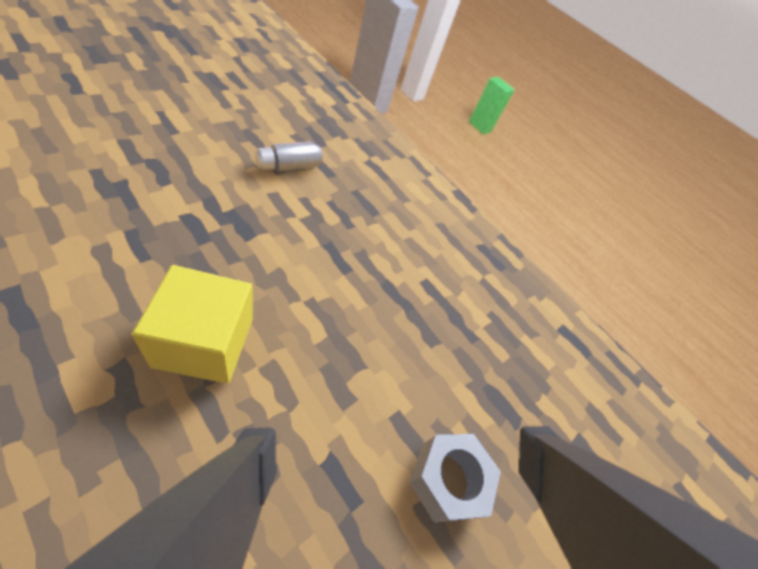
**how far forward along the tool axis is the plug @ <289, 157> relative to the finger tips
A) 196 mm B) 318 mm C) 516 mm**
A)

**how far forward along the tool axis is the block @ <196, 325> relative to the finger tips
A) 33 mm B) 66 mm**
B)

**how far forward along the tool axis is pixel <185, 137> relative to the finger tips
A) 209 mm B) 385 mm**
A)

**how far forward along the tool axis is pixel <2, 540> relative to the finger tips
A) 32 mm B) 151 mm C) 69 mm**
A)

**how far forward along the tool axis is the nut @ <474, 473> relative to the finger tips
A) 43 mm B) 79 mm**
B)

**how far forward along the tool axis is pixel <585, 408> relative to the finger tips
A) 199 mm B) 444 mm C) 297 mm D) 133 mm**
D)

